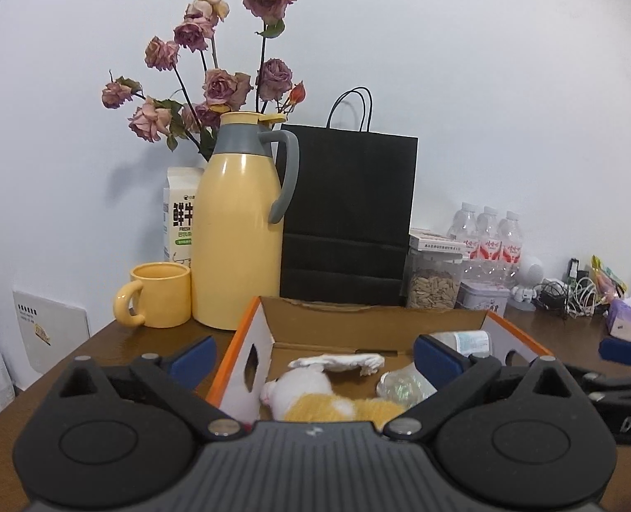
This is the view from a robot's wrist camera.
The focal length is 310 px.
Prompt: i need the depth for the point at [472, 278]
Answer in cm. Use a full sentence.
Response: Along the camera's viewing axis, the point at [472, 278] is 62.4 centimeters out.

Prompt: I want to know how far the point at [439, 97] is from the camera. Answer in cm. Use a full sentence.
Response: The point at [439, 97] has a depth from the camera of 60.2 centimeters.

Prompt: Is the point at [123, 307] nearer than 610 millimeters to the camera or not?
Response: yes

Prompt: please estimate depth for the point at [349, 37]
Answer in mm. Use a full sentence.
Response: Measured from the camera, the point at [349, 37] is 576 millimeters away.

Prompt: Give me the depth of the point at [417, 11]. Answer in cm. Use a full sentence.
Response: The z-distance from the camera to the point at [417, 11] is 55.2 centimeters.

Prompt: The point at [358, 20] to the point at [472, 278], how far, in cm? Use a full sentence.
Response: The distance from the point at [358, 20] to the point at [472, 278] is 65.4 centimeters.

